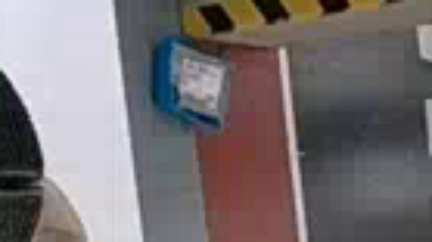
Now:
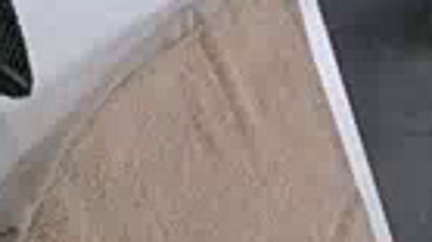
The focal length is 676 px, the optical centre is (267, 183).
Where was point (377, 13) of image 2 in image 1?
out of view
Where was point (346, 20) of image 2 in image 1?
out of view
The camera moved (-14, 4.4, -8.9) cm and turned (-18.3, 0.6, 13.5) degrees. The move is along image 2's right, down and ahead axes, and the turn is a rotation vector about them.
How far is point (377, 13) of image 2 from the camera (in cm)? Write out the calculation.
Match in image 1: out of view, so can't triangulate
Depth by eye ≈ 429.6 cm
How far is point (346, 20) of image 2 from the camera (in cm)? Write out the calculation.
Match in image 1: out of view, so can't triangulate
Depth by eye ≈ 366.3 cm
